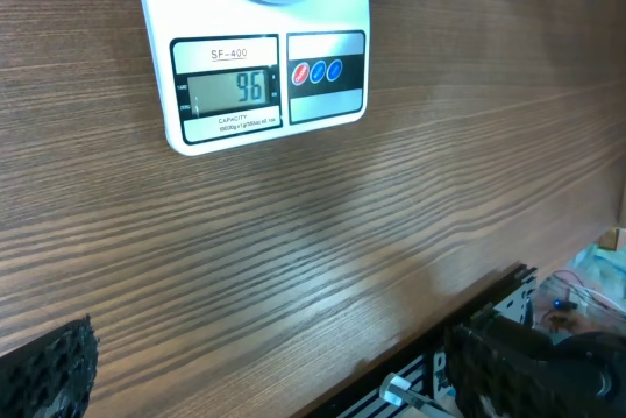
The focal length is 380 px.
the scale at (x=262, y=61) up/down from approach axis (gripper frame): Up 5.3 cm.
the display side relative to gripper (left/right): Left.
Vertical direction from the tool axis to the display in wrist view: Up.
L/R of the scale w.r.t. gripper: Left.
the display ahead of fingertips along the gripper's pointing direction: 14.9 cm.
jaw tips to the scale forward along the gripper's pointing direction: 16.5 cm.
